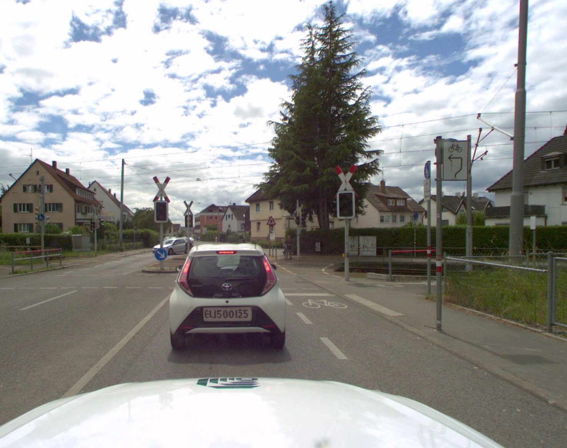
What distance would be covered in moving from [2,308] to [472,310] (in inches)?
391

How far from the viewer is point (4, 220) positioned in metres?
47.6

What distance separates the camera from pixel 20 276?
1428cm

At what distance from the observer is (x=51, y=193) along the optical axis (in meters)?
49.3

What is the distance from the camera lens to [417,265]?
23270 millimetres

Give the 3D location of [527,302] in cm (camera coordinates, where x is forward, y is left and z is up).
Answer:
(782, -445, -147)

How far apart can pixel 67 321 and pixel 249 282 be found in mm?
3876

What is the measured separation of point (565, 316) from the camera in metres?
6.79

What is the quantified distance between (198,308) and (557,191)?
39.9m

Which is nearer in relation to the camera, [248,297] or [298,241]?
[248,297]

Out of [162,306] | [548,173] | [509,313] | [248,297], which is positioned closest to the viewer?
[248,297]

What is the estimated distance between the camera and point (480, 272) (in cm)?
900

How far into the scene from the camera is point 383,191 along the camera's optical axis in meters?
65.9

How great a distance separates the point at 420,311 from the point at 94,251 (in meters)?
30.2

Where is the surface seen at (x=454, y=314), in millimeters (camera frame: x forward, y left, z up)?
(7665, -3137, -1700)

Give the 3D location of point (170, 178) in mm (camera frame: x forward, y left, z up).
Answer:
(17002, 5397, 2112)

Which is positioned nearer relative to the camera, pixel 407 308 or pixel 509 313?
pixel 509 313

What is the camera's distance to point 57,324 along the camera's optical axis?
19.9 ft

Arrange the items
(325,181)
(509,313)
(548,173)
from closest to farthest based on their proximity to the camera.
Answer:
(509,313)
(325,181)
(548,173)

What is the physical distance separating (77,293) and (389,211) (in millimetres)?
56034

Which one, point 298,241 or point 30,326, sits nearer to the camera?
point 30,326

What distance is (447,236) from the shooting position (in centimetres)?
2633

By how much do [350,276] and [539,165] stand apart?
31352 millimetres
